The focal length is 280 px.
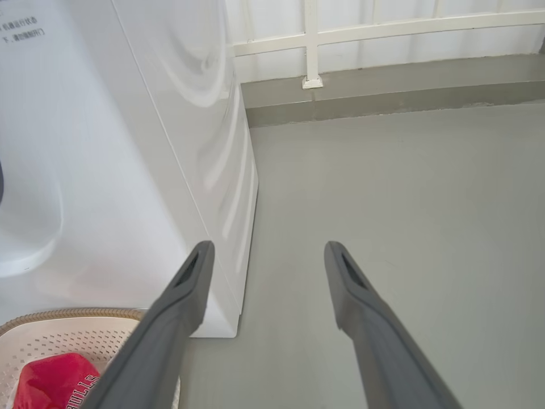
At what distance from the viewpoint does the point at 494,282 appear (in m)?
0.52

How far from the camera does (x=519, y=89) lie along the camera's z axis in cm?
97.6

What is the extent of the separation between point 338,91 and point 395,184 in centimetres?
49.8

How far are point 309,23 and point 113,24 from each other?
0.98m

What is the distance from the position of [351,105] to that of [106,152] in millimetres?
971

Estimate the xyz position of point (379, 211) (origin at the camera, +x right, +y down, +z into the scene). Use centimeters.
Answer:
(25.9, 1.9, 69.2)

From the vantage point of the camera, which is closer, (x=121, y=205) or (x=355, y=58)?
(x=121, y=205)

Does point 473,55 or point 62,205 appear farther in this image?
point 473,55

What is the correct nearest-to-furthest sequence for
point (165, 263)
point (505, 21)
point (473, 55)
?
point (165, 263) → point (505, 21) → point (473, 55)

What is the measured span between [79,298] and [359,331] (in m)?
0.45

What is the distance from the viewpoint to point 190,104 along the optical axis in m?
0.33

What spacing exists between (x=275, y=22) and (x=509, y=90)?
2.792ft

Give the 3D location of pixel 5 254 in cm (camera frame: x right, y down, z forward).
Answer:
(-35.9, 6.6, 34.4)

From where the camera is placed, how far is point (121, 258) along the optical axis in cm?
31.3

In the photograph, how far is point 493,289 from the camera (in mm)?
506

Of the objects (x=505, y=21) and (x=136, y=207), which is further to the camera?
(x=505, y=21)

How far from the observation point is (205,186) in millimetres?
364

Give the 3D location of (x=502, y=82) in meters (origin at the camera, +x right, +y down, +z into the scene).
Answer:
(0.770, -0.409, 0.974)

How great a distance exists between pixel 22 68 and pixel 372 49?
1304 mm

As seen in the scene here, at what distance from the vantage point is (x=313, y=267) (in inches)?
23.14

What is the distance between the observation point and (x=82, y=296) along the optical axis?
15.01 inches

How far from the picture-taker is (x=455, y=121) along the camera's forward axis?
37.96 inches

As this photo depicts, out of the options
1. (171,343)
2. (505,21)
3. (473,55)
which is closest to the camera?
(171,343)
